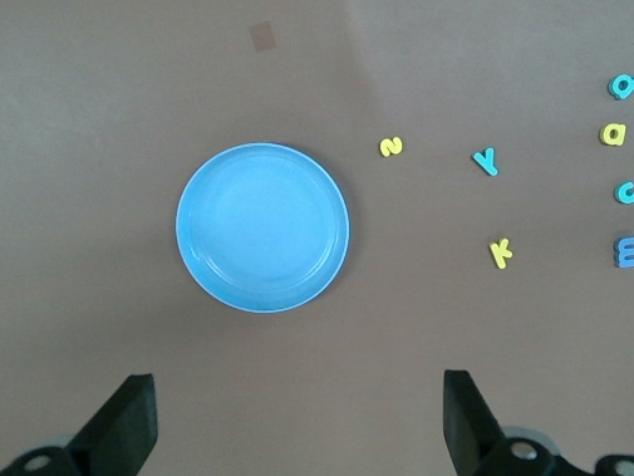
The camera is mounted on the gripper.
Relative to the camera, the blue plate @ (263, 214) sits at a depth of 57.1 centimetres.
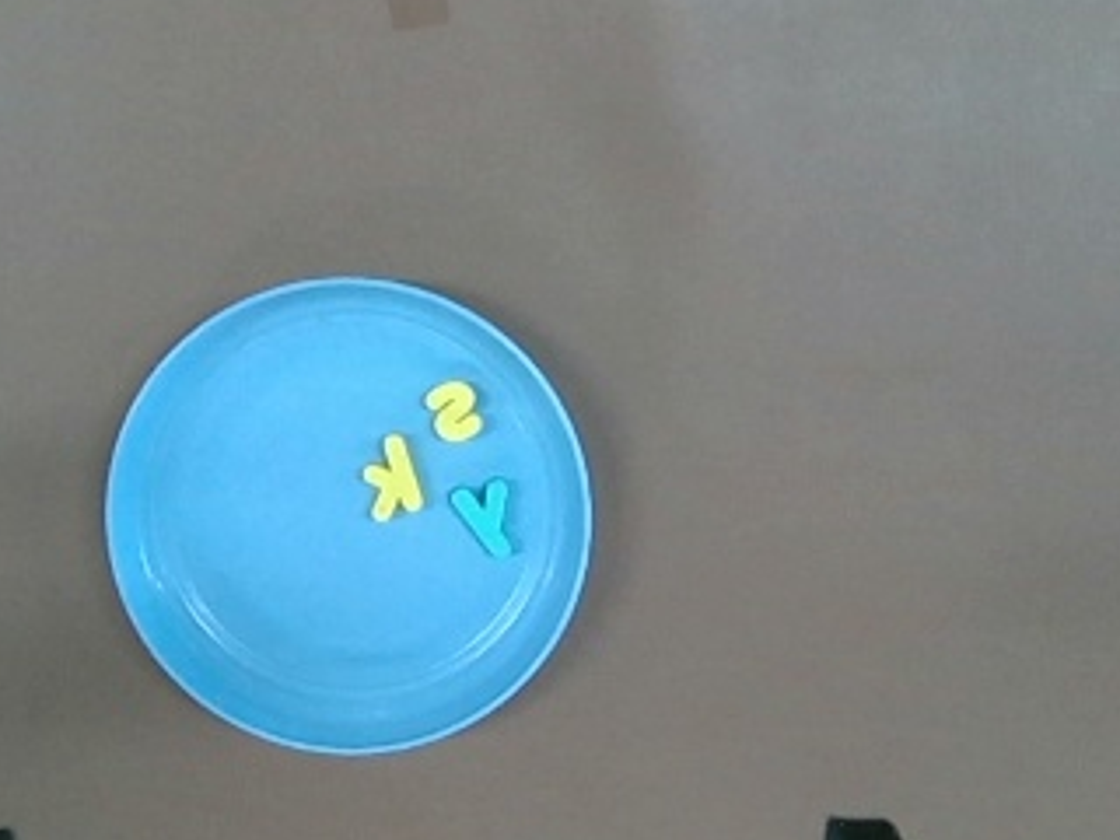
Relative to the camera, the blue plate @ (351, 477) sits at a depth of 56.9 centimetres.
